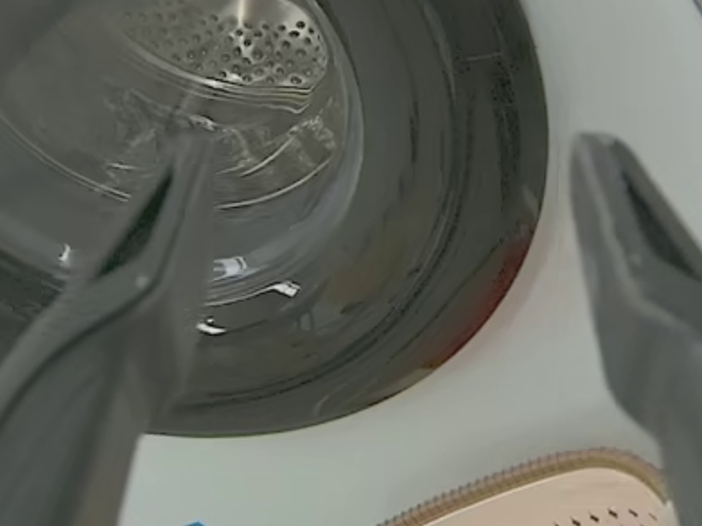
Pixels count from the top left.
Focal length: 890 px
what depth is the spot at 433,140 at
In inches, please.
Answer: About 18.4 inches from the camera.
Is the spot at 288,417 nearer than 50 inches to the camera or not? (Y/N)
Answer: Y
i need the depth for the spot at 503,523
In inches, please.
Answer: The spot at 503,523 sits about 24.9 inches away.
